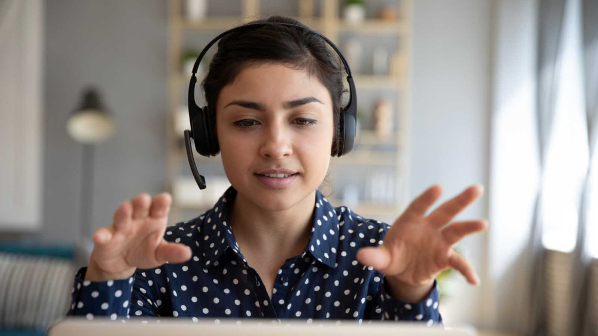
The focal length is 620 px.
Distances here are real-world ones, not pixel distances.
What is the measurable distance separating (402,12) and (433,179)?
126 centimetres

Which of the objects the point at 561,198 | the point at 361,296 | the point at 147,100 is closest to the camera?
the point at 361,296

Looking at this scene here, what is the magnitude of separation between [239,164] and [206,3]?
3913 mm

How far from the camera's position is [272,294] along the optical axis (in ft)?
3.78

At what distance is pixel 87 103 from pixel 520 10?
313cm

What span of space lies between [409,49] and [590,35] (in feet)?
4.26

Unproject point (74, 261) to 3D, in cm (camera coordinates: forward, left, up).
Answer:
(327, 118, -49)

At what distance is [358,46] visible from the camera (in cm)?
467

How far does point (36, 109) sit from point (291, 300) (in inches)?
159

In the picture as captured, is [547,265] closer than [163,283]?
No

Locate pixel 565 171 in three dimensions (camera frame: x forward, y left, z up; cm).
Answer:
(399, -170, -2)

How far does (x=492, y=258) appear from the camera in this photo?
179 inches

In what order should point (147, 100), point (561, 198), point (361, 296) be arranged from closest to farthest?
point (361, 296)
point (561, 198)
point (147, 100)

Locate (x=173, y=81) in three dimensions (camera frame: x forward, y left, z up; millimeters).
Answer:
(4590, 925, 636)

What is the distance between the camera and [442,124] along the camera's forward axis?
15.4ft

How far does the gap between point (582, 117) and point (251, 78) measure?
11.2ft

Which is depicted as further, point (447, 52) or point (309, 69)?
point (447, 52)

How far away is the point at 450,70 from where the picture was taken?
15.4 feet

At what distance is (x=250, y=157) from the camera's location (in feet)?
3.58

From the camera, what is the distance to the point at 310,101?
1120mm

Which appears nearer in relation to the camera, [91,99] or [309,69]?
[309,69]

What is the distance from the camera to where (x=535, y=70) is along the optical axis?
14.5ft

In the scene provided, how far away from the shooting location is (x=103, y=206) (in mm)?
4793
